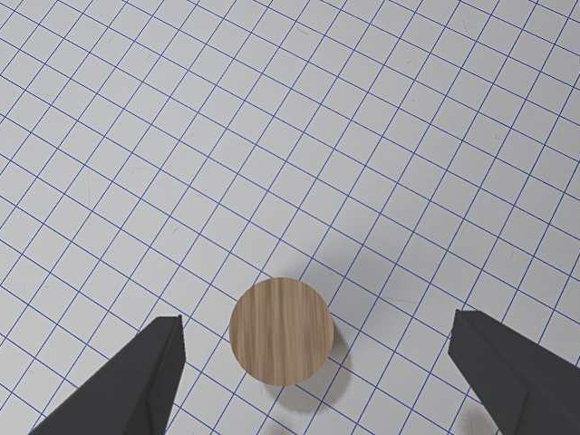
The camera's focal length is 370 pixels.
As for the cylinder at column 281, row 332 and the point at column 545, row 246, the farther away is the point at column 545, row 246.
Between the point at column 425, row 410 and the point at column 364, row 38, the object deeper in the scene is the point at column 364, row 38.
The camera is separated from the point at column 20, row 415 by 172mm.
